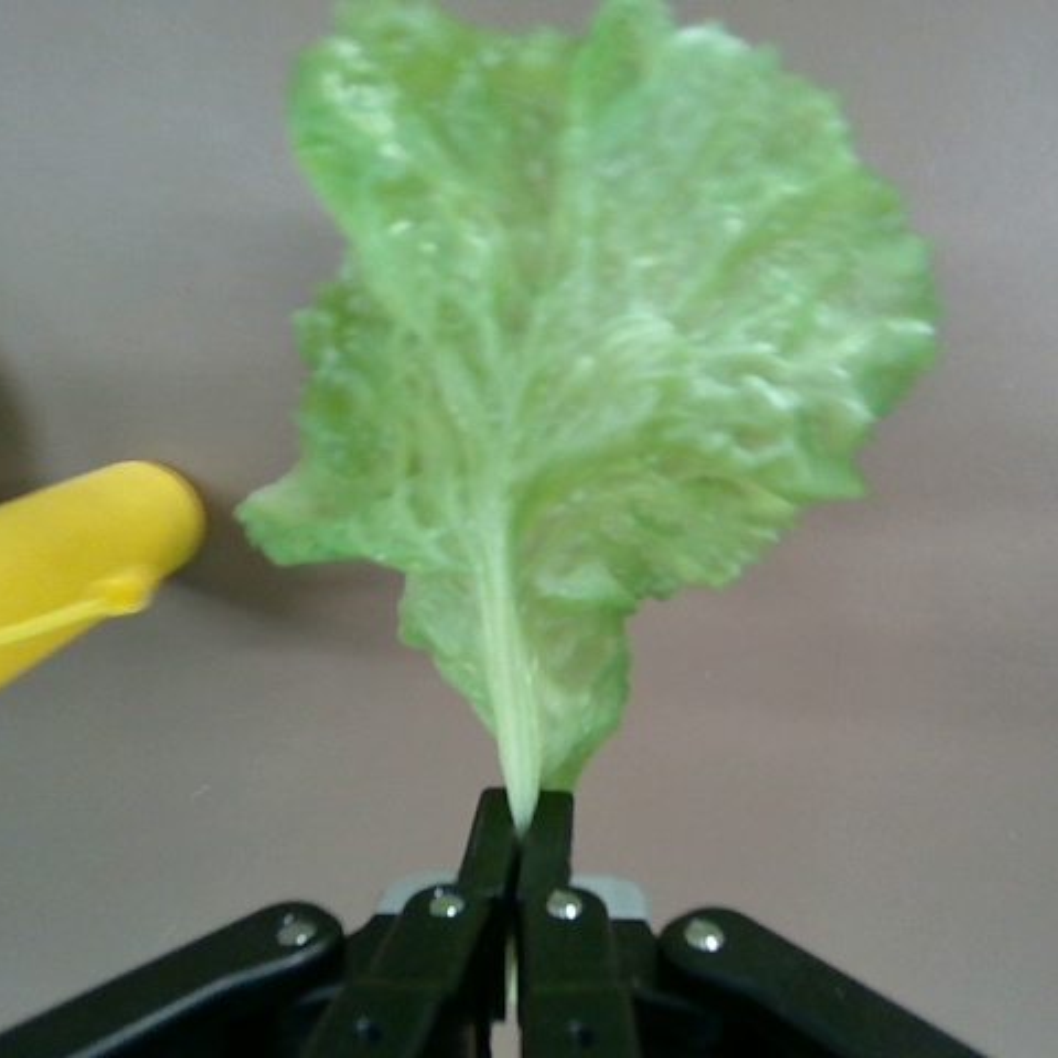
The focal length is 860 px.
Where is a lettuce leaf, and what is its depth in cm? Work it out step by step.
Pixel: (622, 318)
Edge pixels: (293, 561), (779, 68)
Span in pixels = √((779 - 293)² + (561 - 68)²) = 692 px
Physical span ≈ 12.0 cm
Depth = focal length × physical span / span in pixels = 860 × 12.0 / 692 = 14.9 cm
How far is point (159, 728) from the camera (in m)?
0.38
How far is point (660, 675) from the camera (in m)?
0.35
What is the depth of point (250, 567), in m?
0.35
